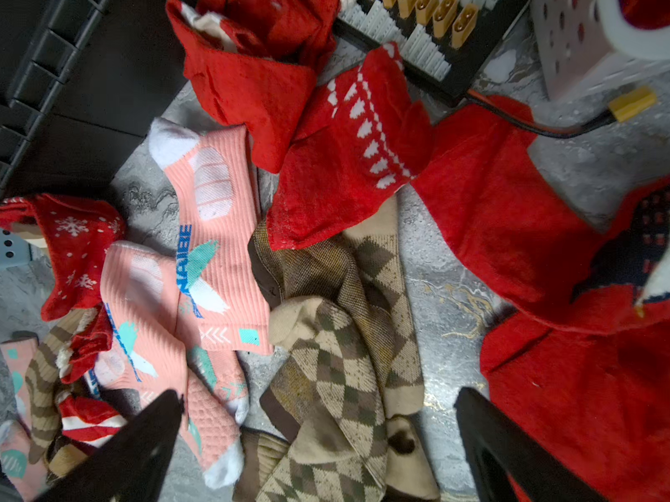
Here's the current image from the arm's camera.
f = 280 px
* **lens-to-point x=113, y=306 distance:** 27.2 centimeters
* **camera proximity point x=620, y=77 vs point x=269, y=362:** point x=620, y=77
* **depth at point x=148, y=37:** 21.3 centimeters
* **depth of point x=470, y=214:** 18.8 centimeters
